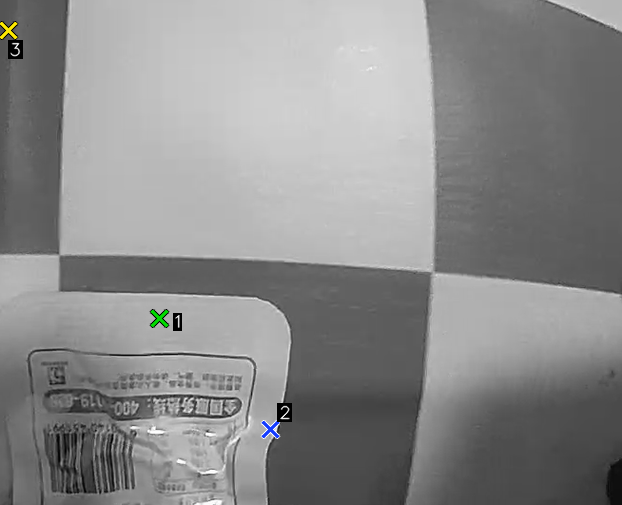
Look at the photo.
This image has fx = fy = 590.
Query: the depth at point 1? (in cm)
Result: 11.2 centimeters.
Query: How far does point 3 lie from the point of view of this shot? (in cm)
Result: 10.8 centimeters.
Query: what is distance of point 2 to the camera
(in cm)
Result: 11.8 centimeters.
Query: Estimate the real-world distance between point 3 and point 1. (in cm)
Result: 7.1 centimeters.
